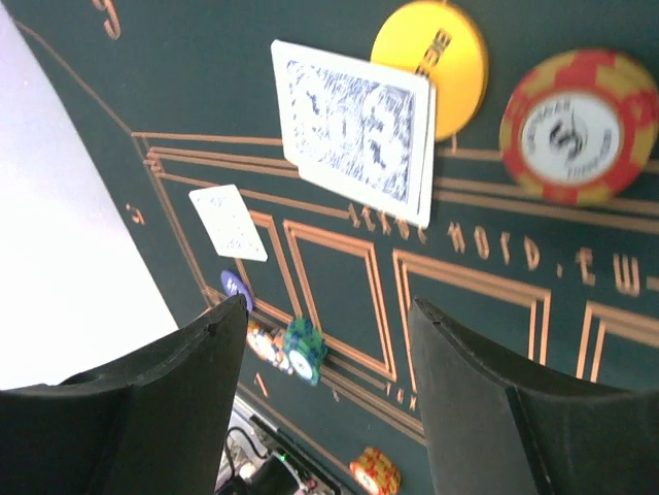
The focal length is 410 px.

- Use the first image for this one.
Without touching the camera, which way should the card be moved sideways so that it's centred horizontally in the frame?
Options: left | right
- right
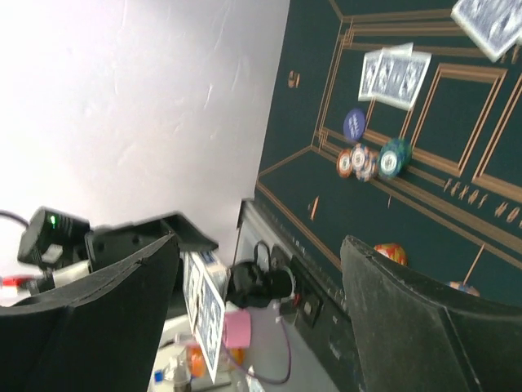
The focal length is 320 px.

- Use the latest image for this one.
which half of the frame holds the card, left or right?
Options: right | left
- right
